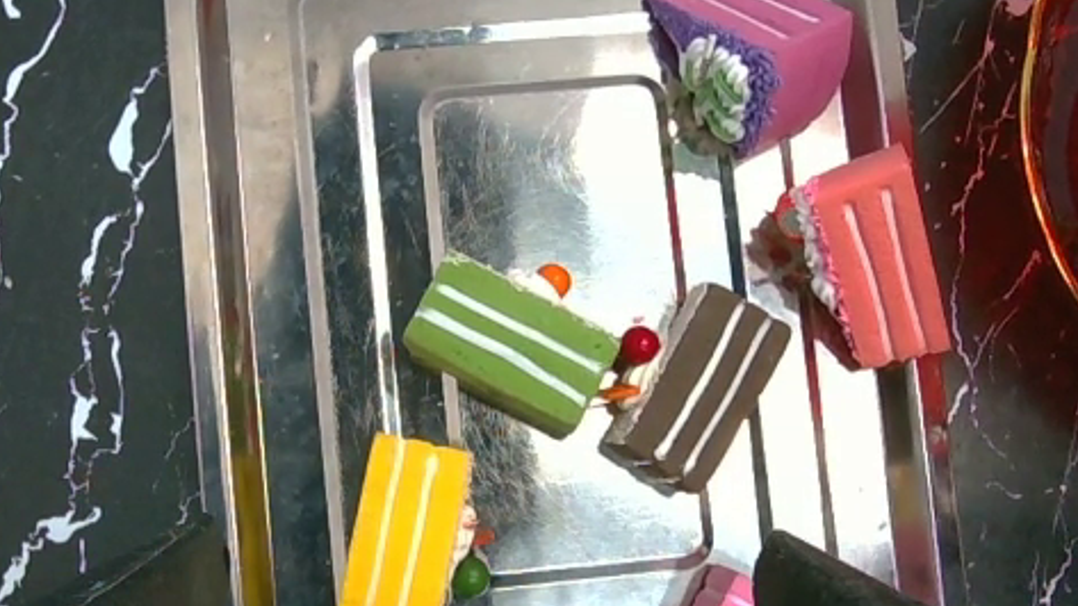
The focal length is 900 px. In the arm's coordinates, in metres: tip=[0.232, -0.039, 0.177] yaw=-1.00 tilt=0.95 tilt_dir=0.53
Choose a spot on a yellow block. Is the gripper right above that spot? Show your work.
Yellow block: at (413, 493)
Going straight down, the gripper lands at: (470, 527)
Error right in the image ≈ -0.018 m
Error up in the image ≈ 0.011 m
Image right, in the arm's axes = (cos(yaw), sin(yaw)) = (cos(-1.00), sin(-1.00)) = (0.540, -0.841)
Image up, in the arm's axes = (-sin(yaw), cos(yaw)) = (0.841, 0.540)
Move = error right × image right + error up × image up = -0.018 × (0.540, -0.841) + 0.011 × (0.841, 0.540) = (0.000, 0.021) m
Goal = tip + move = (0.232, -0.039) + (0.000, 0.021) = (0.232, -0.018) m
Length of the move = √(0.000² + 0.021²) = 0.021 m
Lined up (within 0.02 m)? 0.021 ≥ 0.02, so no
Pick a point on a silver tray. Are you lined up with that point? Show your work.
Silver tray: at (413, 67)
Going straight down, the gripper lands at: (470, 527)
Error right in the image ≈ -0.020 m
Error up in the image ≈ 0.165 m
Image right, in the arm's axes = (cos(yaw), sin(yaw)) = (cos(-1.00), sin(-1.00)) = (0.540, -0.841)
Image up, in the arm's axes = (-sin(yaw), cos(yaw)) = (0.841, 0.540)
Move = error right × image right + error up × image up = -0.020 × (0.540, -0.841) + 0.165 × (0.841, 0.540) = (0.128, 0.106) m
Goal = tip + move = (0.232, -0.039) + (0.128, 0.106) = (0.360, 0.067) m
Length of the move = √(0.128² + 0.106²) = 0.166 m
Lined up (within 0.02 m)? 0.166 ≥ 0.02, so no
